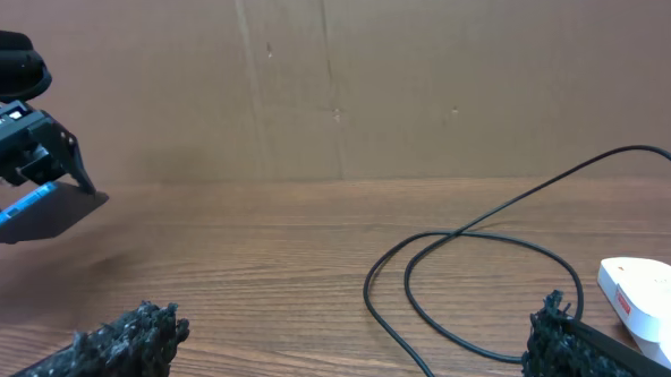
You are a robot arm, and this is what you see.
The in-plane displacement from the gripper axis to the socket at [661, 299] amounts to 22.3 cm to the right and 11.3 cm down.
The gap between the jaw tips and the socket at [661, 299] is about 28.6 cm.
